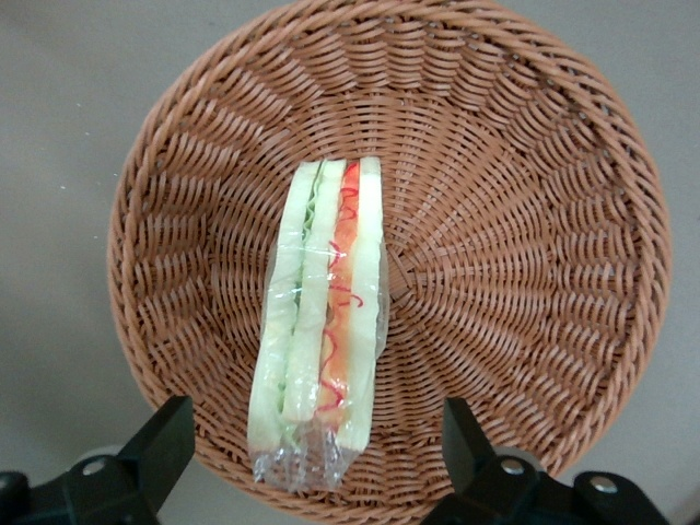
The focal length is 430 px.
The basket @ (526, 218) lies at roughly 25.1 centimeters from the camera.
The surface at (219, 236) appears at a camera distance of 26.3 centimeters.
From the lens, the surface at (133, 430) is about 30.6 centimeters away.
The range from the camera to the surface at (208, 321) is 27.3 centimeters.
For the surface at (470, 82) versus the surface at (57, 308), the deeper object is the surface at (57, 308).
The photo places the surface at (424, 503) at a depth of 25.2 centimeters.
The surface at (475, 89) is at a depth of 22.5 centimeters.
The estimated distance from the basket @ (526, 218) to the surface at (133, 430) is 30.6 centimeters.
